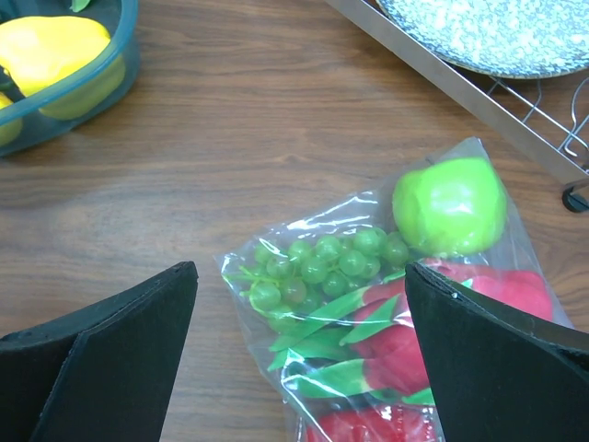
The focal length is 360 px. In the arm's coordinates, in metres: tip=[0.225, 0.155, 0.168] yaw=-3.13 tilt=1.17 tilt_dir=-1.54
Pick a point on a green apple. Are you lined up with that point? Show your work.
Green apple: pixel (450, 203)
Going straight down, the gripper lands at: (306, 296)
Offset right in the picture ≈ 0.096 m
Offset up in the picture ≈ 0.057 m
Picture right, in the arm's axes = (cos(yaw), sin(yaw)) = (cos(-3.13), sin(-3.13)) = (-1.000, -0.012)
Picture up, in the arm's axes = (-sin(yaw), cos(yaw)) = (0.012, -1.000)
Move = offset right × picture right + offset up × picture up = 0.096 × (-1.000, -0.012) + 0.057 × (0.012, -1.000) = (-0.095, -0.058) m
Target = tip + move = (0.225, 0.155) + (-0.095, -0.058) = (0.130, 0.097) m
Length of the move = √((-0.095)² + (-0.058)²) = 0.111 m
Lined up (within 0.02 m)? 0.111 ≥ 0.02, so no
